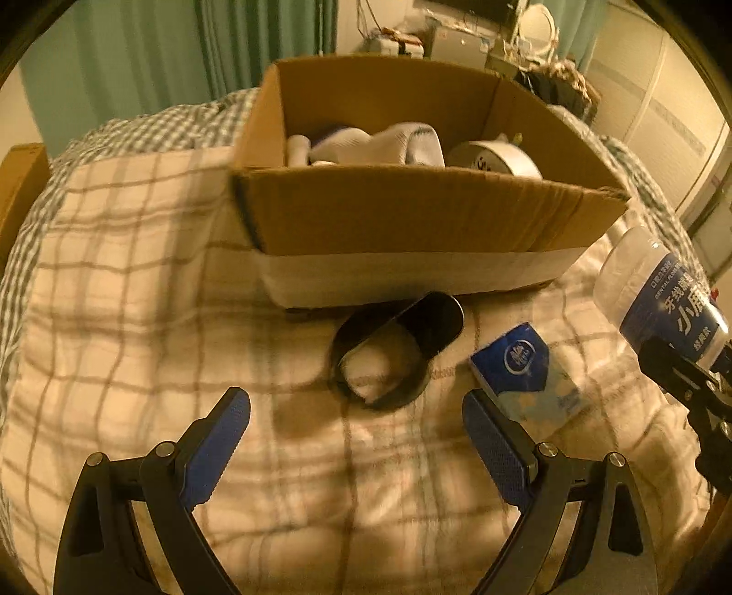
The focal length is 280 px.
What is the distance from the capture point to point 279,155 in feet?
0.57

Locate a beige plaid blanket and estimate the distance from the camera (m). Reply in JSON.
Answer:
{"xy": [137, 321], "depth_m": 0.170}

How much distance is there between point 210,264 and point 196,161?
140 mm

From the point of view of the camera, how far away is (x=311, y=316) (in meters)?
0.17

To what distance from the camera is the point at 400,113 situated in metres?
0.21

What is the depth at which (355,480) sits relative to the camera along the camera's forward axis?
0.470 feet

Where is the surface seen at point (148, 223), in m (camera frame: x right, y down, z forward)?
(-0.185, -0.080, 0.192)

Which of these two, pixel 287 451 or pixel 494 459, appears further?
pixel 287 451

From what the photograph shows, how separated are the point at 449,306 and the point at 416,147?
0.09 meters

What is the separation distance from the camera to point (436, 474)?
0.14 metres

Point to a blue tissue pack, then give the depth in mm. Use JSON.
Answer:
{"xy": [526, 371], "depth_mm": 144}

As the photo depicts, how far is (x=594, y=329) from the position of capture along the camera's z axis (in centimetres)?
16.5

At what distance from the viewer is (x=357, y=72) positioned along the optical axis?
17.1cm

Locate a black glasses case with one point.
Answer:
(394, 353)

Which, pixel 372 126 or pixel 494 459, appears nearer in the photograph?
pixel 494 459

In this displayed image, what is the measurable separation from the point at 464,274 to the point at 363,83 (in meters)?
0.19

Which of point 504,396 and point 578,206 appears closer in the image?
point 578,206

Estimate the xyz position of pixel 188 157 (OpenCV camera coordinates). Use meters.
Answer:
(-0.172, -0.162, 0.221)

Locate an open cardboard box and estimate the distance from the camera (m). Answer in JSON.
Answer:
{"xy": [412, 215], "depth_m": 0.099}

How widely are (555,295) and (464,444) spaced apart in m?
0.14

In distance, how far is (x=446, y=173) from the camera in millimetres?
82
